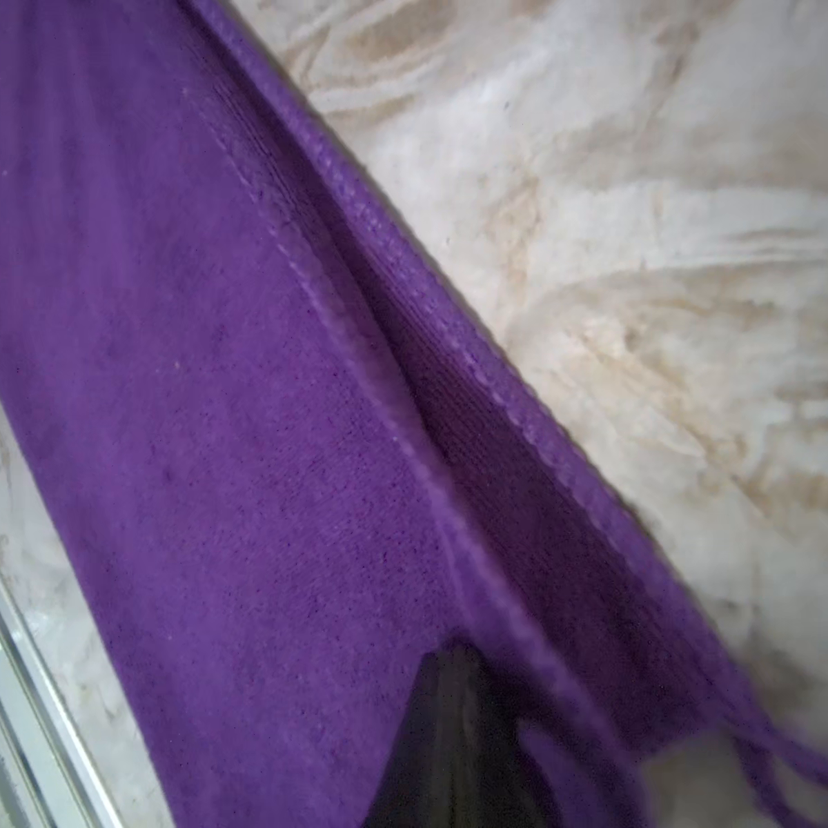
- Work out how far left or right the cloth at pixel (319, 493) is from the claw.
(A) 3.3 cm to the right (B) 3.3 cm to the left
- (B)
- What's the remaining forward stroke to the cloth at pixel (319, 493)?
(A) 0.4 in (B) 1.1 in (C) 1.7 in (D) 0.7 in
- (B)
